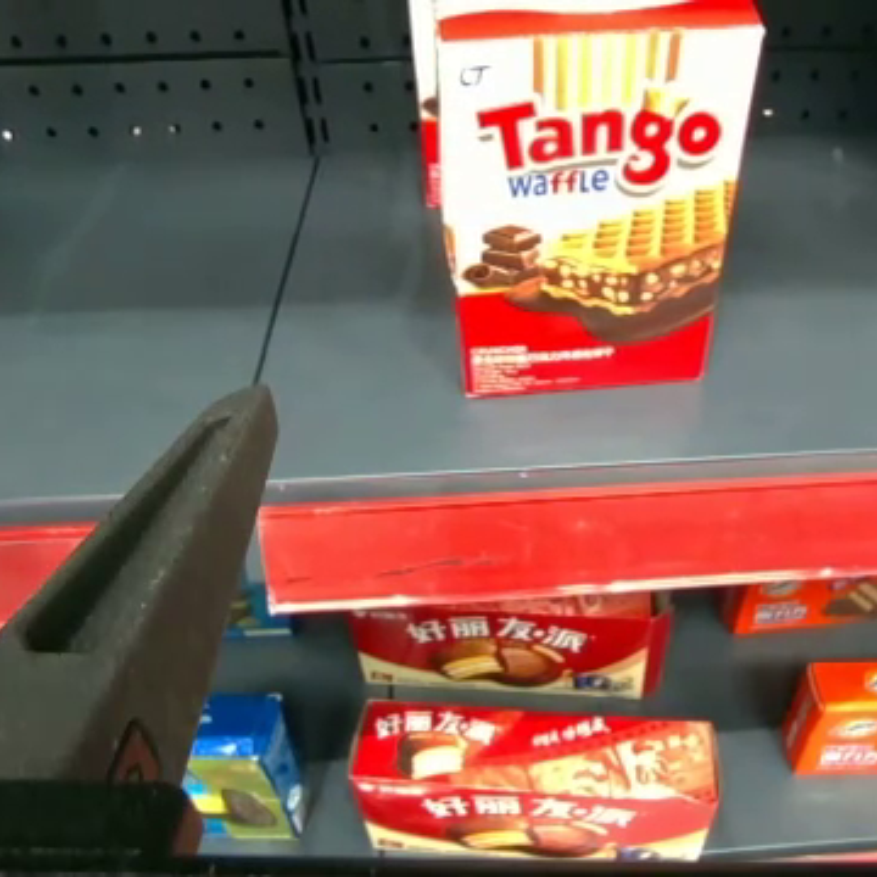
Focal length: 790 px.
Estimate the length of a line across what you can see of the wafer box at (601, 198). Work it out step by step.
Physical span ~ 9.8 cm
Endpoints: (442, 198), (734, 198)
Apparent span = 734 - 442 = 292 px
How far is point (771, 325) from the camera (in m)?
0.344
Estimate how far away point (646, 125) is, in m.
0.249
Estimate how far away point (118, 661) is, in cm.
7.3
